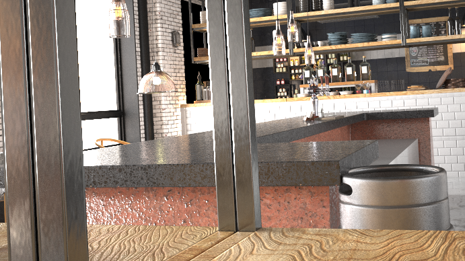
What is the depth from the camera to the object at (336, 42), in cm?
1024.6
